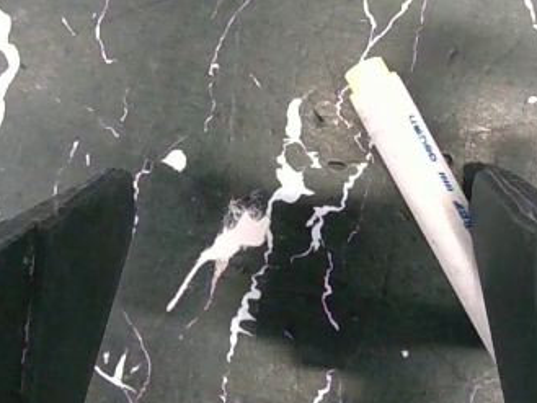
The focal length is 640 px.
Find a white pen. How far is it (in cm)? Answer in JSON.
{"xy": [397, 131], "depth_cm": 14.9}
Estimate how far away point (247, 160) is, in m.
0.166
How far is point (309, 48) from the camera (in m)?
0.164
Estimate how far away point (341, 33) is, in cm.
16.3
